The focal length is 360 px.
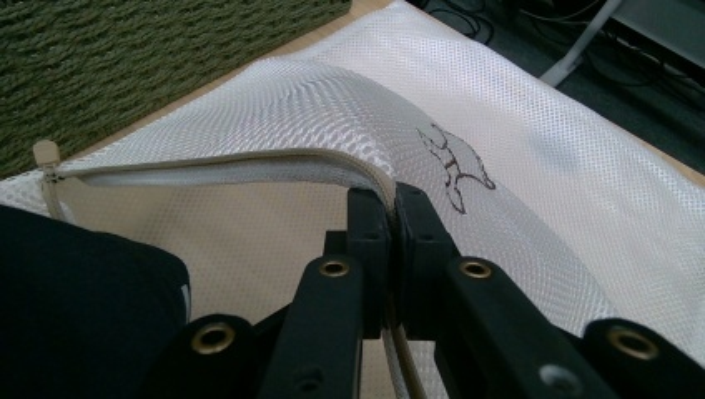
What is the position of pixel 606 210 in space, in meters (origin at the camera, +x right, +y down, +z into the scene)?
(0.207, 0.009, 0.292)

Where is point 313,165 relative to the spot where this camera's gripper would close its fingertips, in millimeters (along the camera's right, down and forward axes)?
(-22, -18, 8)

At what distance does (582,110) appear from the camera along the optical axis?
0.34m

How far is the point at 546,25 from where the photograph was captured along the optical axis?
5.270ft

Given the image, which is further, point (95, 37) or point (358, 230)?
point (95, 37)

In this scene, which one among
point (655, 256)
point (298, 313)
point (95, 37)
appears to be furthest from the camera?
point (655, 256)

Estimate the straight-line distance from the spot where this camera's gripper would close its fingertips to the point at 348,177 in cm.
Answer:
1.7

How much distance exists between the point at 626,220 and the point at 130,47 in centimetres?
39.5

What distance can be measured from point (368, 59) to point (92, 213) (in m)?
0.27

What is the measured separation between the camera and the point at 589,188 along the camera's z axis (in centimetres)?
30.1

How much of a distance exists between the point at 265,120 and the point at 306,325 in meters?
0.10

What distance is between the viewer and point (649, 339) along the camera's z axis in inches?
2.30

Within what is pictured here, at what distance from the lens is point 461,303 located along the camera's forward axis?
6.6 centimetres

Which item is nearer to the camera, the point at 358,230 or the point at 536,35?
the point at 358,230

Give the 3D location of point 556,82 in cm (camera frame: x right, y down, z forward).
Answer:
(79.8, -45.8, 140.3)

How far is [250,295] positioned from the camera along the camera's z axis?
0.737 feet

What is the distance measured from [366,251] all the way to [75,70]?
25.2cm

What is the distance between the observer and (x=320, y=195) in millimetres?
264

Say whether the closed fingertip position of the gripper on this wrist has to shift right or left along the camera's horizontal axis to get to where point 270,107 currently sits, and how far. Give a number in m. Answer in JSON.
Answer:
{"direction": "left", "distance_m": 0.045}

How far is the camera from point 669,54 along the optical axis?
1.45 meters

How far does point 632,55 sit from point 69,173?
6.653 ft

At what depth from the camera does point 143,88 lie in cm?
27.4

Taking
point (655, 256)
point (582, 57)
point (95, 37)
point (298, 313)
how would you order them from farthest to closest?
point (582, 57)
point (655, 256)
point (95, 37)
point (298, 313)

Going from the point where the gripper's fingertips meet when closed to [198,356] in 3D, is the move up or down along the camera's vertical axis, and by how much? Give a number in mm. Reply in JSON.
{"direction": "down", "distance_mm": 17}

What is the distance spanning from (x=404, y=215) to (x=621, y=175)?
1.011 feet

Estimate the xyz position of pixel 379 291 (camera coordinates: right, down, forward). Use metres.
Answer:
(0.006, 0.021, 0.080)
